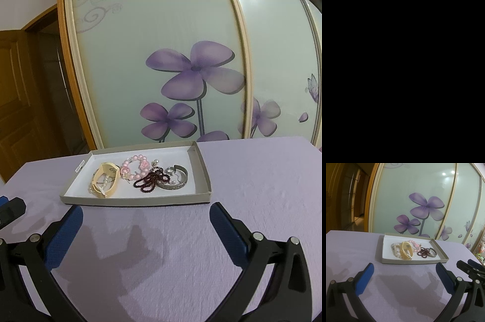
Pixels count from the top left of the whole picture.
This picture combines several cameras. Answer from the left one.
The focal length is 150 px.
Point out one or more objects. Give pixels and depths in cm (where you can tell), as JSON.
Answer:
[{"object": "dark red bead string", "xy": [151, 181]}, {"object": "beige band", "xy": [107, 179]}, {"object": "silver cuff", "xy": [175, 182], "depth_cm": 30.6}, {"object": "wooden door", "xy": [6, 104]}, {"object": "shallow grey cardboard tray", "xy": [137, 201], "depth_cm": 24.9}, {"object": "pink bead bracelet", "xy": [134, 166]}]

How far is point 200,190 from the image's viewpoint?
27.4cm

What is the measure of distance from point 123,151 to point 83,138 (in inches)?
93.01

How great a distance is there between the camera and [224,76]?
23.90 inches

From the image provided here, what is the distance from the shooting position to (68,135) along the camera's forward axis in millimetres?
1910

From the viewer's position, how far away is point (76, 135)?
2.154 metres

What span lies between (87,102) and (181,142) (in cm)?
55.7

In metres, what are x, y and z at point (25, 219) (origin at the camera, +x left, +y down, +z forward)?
(0.313, 0.141, 0.230)

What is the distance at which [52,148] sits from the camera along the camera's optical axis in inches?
58.59

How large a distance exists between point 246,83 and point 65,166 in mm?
866

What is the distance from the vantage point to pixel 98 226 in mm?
229

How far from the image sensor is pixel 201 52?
0.551 meters

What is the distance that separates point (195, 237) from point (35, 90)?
1.962m

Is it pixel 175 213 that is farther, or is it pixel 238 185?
pixel 238 185

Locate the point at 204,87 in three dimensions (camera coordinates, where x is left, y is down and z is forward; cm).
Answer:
(-21.2, -34.4, 64.6)

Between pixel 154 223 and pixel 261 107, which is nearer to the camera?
pixel 154 223

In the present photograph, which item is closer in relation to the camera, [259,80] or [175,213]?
[175,213]

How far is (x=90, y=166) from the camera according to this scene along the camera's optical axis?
15.30 inches
